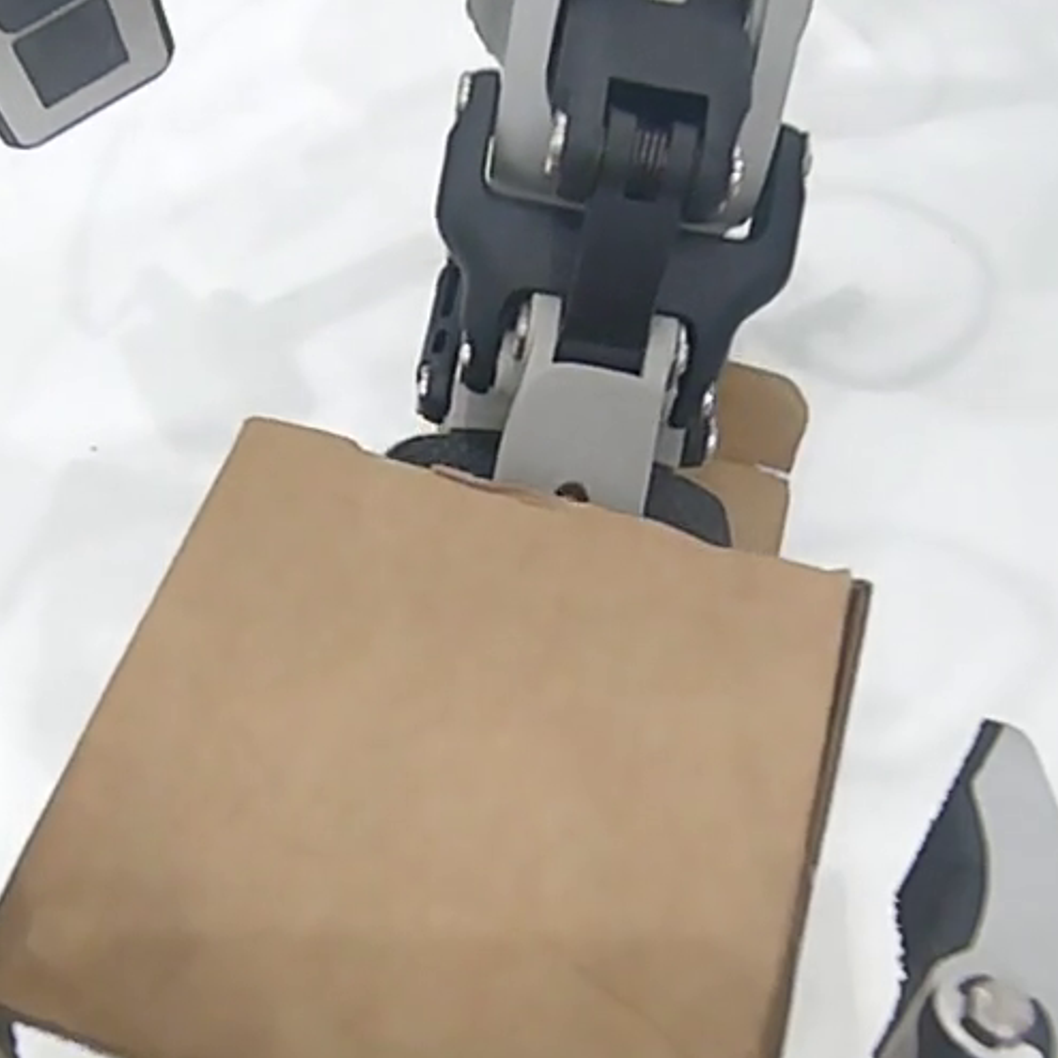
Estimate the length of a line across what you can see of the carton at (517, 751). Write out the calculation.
Real size ≈ 8.0 cm
Endpoints: (144, 620), (816, 856)
Apparent size = √((816 − 144)² + (856 − 620)²) = 712 px
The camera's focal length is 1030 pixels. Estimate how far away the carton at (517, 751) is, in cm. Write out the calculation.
Distance = focal length × real size ÷ apparent size = 1030 × 8.0 ÷ 712 = 11.6 cm
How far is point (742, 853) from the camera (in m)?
0.107
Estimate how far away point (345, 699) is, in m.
0.115
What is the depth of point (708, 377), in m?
0.148
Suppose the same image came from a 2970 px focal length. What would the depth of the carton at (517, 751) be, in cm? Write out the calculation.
Distance = focal length × real size ÷ apparent size = 2970 × 8.0 ÷ 712 = 33.4 cm
